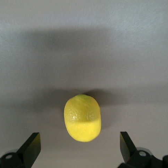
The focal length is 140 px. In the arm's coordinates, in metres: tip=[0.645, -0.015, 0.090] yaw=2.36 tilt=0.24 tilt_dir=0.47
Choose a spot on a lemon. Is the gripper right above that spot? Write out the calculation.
Lemon: at (82, 117)
Going straight down, the gripper lands at: (84, 112)
Gap right in the picture ≈ -0.003 m
Gap up in the picture ≈ -0.006 m
Picture right, in the arm's axes = (cos(yaw), sin(yaw)) = (cos(2.36), sin(2.36)) = (-0.710, 0.704)
Picture up, in the arm's axes = (-sin(yaw), cos(yaw)) = (-0.704, -0.710)
Move = gap right × picture right + gap up × picture up = -0.003 × (-0.710, 0.704) + (-0.006) × (-0.704, -0.710) = (0.006, 0.002) m
Target = tip + move = (0.645, -0.015) + (0.006, 0.002) = (0.651, -0.013) m
Distance to move = √(0.006² + 0.002²) = 0.006 m
Lined up (within 0.02 m)? 0.006 < 0.02, so yes
